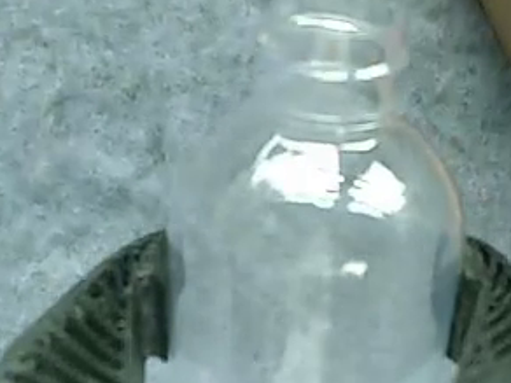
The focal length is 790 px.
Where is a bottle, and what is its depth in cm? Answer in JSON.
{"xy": [315, 229], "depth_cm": 11.3}
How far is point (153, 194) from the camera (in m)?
0.22
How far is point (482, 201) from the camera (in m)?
0.22
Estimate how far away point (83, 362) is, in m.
0.10
